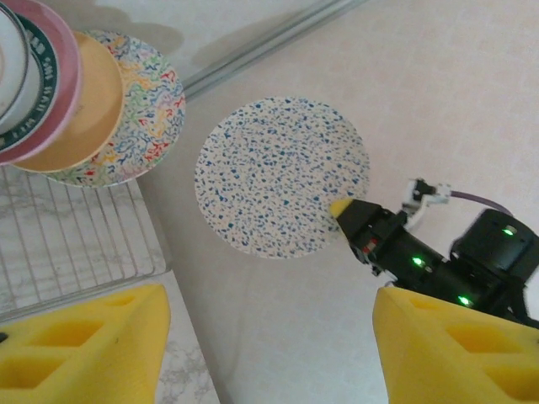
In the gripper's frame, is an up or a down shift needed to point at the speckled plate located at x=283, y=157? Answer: down
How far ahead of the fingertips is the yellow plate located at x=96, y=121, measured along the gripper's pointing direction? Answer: 35.1 centimeters
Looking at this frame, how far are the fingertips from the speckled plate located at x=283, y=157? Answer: 41.0 centimeters
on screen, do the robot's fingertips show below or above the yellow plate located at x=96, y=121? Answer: below
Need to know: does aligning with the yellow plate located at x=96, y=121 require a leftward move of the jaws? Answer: yes
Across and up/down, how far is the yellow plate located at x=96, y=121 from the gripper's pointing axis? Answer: 23.2 centimeters to the left, 4.8 centimeters down
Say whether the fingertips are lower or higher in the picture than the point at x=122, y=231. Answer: lower
